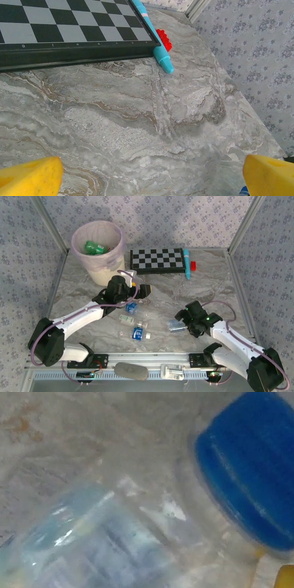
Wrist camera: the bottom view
What's the distance from my viewpoint to the blue cap located at (279, 470)? Round it.
Approx. 0.09m

Determine whether the blue cap located at (279, 470) is positioned to the right of the gripper in the frame. Write 1 for yes and 0 for no.
1

How far is the blue cap located at (279, 470) displaced vertically from the end effector's aim, in the end effector frame? Round it.
Up by 0.03m

